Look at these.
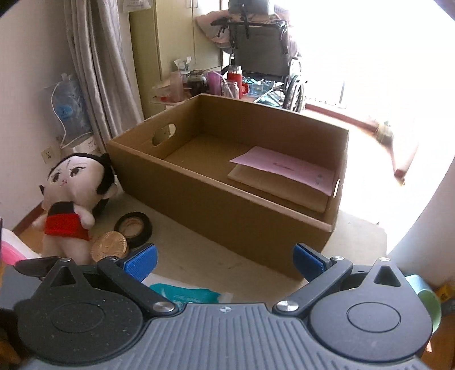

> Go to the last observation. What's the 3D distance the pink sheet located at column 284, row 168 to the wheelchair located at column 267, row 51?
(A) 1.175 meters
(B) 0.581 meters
(A) 1.175 meters
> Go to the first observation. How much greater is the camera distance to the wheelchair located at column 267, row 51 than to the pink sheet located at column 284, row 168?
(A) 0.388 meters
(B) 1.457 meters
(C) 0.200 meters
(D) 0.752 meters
(D) 0.752 meters
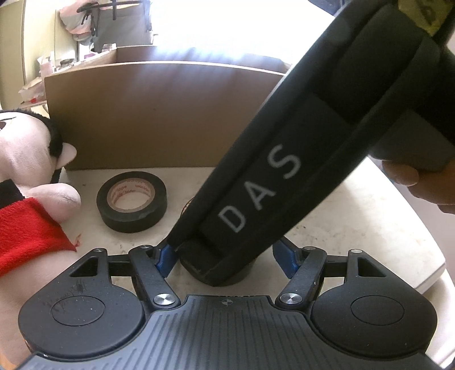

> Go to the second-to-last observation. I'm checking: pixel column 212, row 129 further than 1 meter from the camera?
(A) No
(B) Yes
(A) No
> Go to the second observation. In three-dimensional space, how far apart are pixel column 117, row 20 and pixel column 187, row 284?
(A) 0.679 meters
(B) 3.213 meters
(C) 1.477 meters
(C) 1.477 meters
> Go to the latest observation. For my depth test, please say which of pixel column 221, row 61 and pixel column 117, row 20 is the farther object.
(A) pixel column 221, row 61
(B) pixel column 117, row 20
(B) pixel column 117, row 20
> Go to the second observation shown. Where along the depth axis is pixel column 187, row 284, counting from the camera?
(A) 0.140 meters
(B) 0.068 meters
(A) 0.140 meters
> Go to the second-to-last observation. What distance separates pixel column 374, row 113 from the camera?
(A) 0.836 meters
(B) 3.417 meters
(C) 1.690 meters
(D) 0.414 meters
(C) 1.690 meters
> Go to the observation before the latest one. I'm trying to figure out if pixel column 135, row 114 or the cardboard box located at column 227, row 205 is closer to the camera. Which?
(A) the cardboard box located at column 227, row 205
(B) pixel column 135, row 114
(A) the cardboard box located at column 227, row 205
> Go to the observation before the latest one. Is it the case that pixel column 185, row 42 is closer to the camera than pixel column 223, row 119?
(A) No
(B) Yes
(A) No
